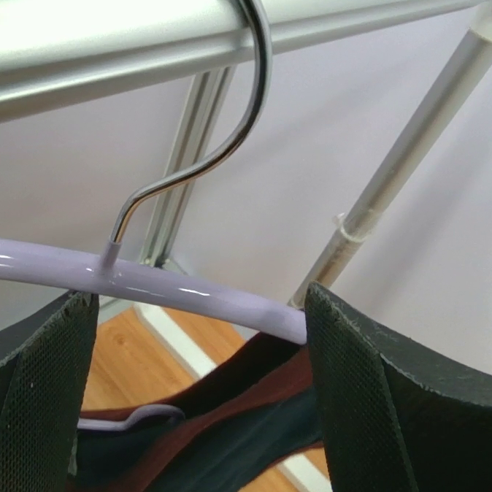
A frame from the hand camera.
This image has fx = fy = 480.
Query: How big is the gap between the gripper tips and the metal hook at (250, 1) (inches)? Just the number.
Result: 3.4
